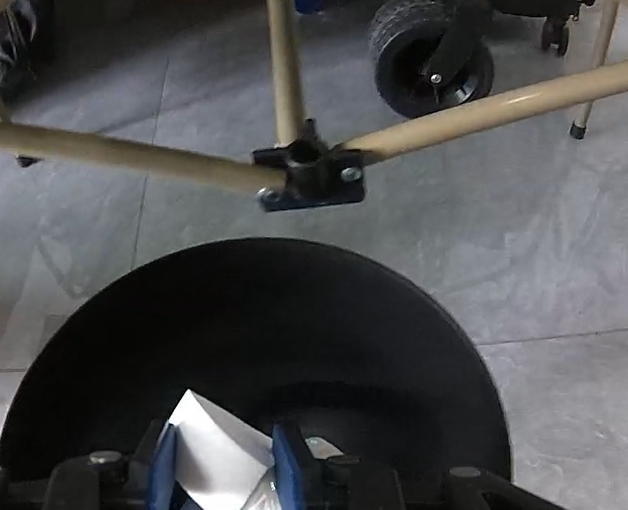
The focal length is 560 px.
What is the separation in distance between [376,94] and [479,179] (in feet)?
0.719

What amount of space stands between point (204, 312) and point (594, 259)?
0.514 metres

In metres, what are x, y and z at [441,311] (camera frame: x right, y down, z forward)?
(0.058, 0.024, 0.245)

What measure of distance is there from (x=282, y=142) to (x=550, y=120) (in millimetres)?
663

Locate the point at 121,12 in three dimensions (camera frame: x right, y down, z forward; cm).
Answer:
(-39.2, -52.9, 106.2)

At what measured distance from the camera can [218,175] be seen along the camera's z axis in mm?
239

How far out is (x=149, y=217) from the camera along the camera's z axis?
0.672 metres

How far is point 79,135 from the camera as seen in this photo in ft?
0.724

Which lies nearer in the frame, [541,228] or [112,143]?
[112,143]

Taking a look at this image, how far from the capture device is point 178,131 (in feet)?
2.554

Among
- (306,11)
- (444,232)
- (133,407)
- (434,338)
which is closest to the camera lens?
(434,338)

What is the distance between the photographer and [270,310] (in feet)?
1.010

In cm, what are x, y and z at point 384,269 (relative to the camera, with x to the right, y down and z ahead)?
(3.3, 0.7, 26.0)

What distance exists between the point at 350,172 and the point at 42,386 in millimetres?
174

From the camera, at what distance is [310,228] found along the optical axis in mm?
654

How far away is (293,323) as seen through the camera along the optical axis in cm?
31.4

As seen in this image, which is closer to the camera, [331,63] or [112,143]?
[112,143]

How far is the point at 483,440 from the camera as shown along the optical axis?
0.227 metres

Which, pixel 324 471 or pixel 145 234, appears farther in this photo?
pixel 145 234

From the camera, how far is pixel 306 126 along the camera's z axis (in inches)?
10.18

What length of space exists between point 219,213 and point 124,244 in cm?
12.2

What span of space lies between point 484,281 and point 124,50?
75.9 cm

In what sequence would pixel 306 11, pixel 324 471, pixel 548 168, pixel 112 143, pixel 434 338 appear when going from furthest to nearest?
pixel 306 11 > pixel 548 168 > pixel 434 338 > pixel 112 143 > pixel 324 471
